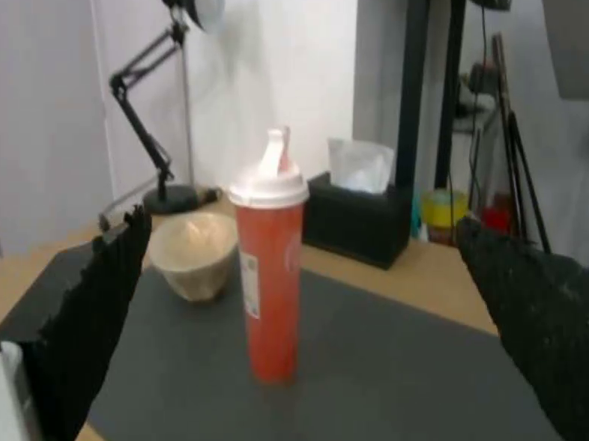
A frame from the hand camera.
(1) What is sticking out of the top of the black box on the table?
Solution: A white tissue is sticking out of the top of the black box.
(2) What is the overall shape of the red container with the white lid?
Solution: A tall, narrow cylinder
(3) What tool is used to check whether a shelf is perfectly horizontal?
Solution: A spirit level
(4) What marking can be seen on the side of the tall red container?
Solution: There is a white label on its side.
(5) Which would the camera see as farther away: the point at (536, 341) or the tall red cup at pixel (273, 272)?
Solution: The farther one is the tall red cup at pixel (273, 272).
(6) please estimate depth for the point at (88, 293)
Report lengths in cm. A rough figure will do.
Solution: The camera is 8 cm from the point at (88, 293).
